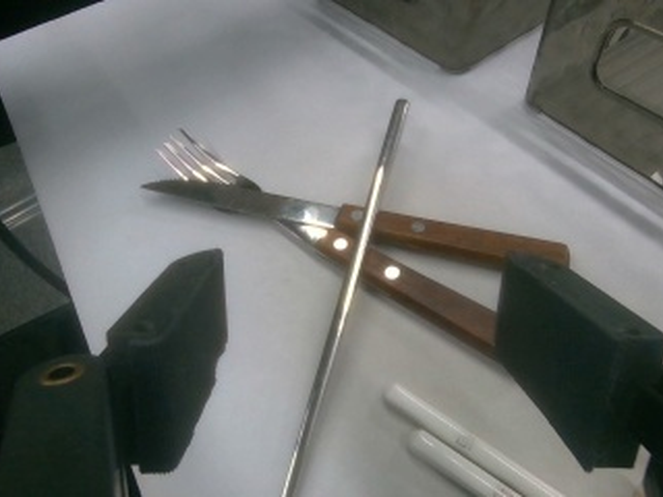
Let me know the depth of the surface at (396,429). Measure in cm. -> 16.1 cm
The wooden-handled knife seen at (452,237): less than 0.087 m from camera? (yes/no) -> No
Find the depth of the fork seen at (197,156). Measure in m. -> 0.250 m
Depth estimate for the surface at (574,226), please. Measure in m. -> 0.201 m
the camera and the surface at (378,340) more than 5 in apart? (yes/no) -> Yes
